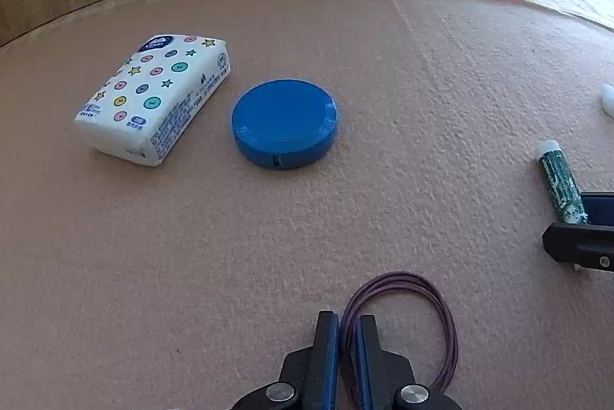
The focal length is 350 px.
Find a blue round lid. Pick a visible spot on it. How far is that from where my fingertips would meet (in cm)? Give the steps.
Where the fingertips would meet: at (345, 322), depth ~ 13.1 cm
Blue round lid: at (285, 122), depth ~ 15.3 cm
Forward = object depth - fingertip depth = 15.3 - 13.1 = 2.2 cm
Right of the fingertips ~ -2.7 cm
Down from the fingertips ~ -8.3 cm
Straight-line distance = sqrt(forward**2 + right**2 + down**2) = sqrt(2.2**2 + (-2.7)**2 + (-8.3)**2) = 9.0 cm
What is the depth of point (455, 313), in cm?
13.5
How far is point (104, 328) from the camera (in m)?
0.116
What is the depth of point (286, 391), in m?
0.079
